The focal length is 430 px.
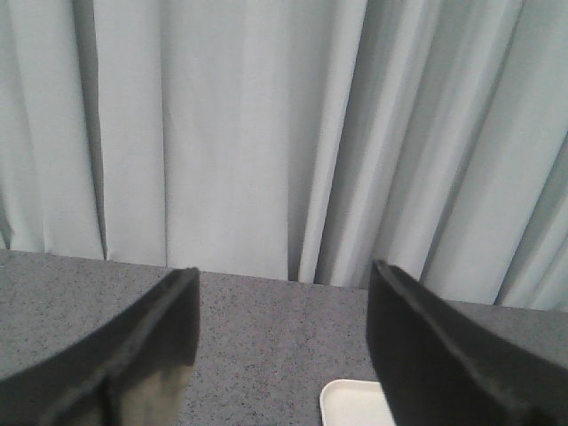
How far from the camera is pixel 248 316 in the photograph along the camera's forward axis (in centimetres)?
60.4

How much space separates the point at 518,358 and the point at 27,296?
0.629 m

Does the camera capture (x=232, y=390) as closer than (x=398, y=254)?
Yes

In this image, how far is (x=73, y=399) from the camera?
0.201 ft

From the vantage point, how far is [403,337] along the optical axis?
94 millimetres

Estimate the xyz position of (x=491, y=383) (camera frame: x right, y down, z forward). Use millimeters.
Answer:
(31, 29, 67)

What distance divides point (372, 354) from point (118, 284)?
22.70 inches

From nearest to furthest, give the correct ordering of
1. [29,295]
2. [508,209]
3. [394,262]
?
[29,295] → [508,209] → [394,262]

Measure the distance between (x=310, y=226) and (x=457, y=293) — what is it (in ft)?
0.946

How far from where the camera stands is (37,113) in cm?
55.8

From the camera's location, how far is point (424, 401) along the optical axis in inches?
3.35

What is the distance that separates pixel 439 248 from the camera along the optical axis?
2.420 ft

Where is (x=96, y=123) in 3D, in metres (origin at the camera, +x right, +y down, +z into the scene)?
(-0.253, -0.093, 0.589)

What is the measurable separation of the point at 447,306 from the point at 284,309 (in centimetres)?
56.0

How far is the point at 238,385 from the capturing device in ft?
1.631

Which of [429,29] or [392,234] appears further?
[392,234]

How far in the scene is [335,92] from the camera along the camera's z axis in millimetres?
581
